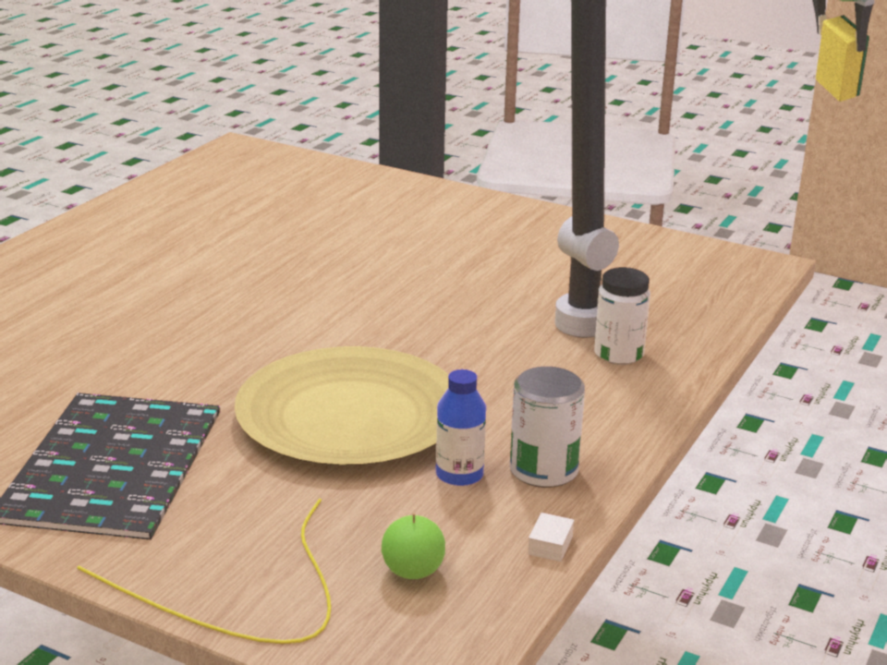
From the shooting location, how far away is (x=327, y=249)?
6.535 ft

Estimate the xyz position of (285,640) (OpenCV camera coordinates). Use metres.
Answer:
(-0.141, 0.274, 1.244)

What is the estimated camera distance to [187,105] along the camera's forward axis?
16.154 feet

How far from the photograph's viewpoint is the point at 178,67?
5.309m

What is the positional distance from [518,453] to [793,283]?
0.644 m

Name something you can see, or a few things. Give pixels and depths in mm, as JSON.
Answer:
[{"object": "block", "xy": [551, 537], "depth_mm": 1362}]

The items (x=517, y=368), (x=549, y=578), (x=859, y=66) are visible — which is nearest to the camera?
(x=549, y=578)

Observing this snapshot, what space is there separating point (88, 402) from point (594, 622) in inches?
47.51

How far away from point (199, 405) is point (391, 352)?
243 mm

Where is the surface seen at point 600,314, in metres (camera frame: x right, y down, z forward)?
(0.190, -0.022, 1.695)

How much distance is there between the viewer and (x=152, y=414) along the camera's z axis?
156.9 cm

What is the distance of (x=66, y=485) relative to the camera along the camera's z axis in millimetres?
1441

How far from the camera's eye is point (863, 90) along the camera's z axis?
3.543 meters

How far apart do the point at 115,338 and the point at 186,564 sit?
0.483 meters

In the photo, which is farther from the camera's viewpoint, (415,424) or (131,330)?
(131,330)

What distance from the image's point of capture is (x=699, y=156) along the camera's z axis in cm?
458.4

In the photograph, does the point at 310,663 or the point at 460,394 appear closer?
the point at 310,663

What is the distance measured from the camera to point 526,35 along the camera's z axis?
3362 mm
